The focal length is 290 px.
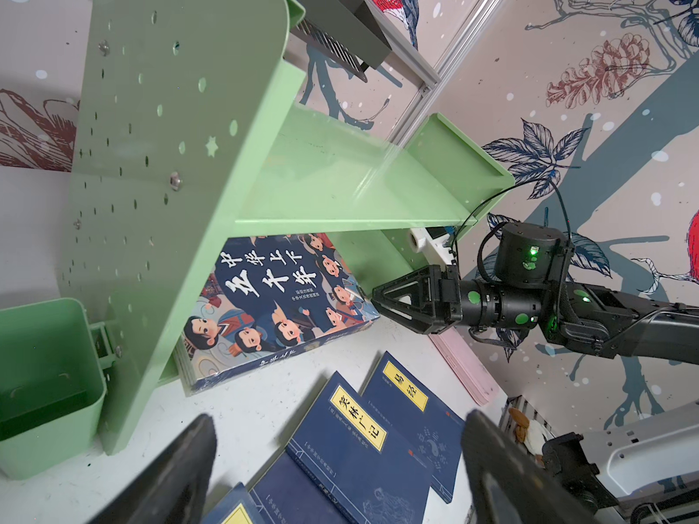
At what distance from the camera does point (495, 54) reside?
2.450 feet

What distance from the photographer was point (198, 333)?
0.762ft

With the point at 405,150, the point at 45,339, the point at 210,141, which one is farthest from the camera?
the point at 405,150

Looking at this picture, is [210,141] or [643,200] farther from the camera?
[643,200]

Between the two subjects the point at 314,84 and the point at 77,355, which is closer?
the point at 77,355

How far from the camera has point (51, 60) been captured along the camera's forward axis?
352 millimetres

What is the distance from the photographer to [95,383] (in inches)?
8.85

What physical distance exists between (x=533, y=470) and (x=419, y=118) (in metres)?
0.930

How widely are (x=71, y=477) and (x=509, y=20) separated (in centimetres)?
106.4

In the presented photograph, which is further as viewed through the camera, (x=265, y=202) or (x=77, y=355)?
(x=77, y=355)

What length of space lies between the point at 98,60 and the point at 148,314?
16.2cm

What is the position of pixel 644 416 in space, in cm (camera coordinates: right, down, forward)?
(62.9, 30.8, 66.8)

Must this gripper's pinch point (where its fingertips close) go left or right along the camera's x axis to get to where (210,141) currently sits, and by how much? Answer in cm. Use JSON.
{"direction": "left", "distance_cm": 5.4}

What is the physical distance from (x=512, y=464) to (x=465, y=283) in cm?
33.4

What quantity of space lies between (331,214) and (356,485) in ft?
1.058

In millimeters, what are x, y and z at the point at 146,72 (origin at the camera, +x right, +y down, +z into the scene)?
(-109, -95, 150)

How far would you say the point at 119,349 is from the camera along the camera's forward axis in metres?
0.211

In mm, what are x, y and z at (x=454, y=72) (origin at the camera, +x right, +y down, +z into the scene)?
(283, -485, 808)

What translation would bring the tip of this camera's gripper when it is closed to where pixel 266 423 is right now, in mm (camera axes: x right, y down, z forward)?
(-99, 138, 271)

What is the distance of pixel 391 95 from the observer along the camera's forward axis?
2.612ft

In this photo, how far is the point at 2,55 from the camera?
1.061ft

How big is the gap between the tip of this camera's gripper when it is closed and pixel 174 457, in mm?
45

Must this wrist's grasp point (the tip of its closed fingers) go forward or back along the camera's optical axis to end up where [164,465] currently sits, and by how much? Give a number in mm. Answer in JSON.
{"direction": "back", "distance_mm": 24}

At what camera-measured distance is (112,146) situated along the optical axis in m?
0.186

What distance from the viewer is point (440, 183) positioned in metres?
0.565

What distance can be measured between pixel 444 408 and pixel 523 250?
12.81 inches

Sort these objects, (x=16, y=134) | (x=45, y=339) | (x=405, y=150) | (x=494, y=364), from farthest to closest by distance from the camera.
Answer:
(x=494, y=364) → (x=405, y=150) → (x=16, y=134) → (x=45, y=339)
